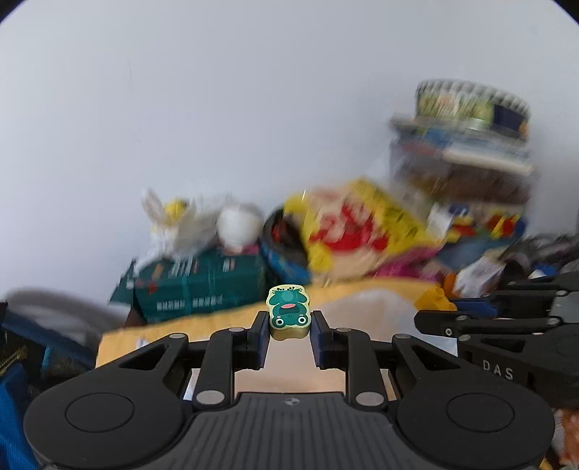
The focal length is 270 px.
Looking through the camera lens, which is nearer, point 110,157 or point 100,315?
point 110,157

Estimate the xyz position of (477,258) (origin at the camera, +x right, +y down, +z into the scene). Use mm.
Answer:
(381, 2, 449)

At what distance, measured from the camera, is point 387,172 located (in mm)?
644

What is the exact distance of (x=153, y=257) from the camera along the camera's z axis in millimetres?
494

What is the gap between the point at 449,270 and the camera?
52.8cm

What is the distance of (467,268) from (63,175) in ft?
2.955

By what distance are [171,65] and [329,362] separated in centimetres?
62.2

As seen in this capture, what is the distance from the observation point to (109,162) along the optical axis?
0.500m

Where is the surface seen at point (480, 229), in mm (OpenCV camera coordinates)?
(405, -59, 464)

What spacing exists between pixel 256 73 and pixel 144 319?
22.40 inches

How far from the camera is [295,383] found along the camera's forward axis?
0.343 m

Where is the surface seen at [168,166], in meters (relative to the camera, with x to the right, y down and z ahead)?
(-0.271, -0.205, 0.541)

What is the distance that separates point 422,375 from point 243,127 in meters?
0.584

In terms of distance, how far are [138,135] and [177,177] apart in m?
0.142

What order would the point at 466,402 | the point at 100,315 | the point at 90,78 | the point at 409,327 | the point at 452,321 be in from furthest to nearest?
the point at 100,315 > the point at 90,78 > the point at 409,327 > the point at 452,321 > the point at 466,402

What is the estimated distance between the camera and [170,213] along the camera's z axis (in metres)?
0.443

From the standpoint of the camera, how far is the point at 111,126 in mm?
461

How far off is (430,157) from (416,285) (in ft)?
0.794

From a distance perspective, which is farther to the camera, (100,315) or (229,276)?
(100,315)

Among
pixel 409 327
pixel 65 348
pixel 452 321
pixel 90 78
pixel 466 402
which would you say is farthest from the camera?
pixel 65 348

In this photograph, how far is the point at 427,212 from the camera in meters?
0.477

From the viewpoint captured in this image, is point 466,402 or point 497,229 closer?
point 466,402

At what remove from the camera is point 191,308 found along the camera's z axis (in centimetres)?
49.1
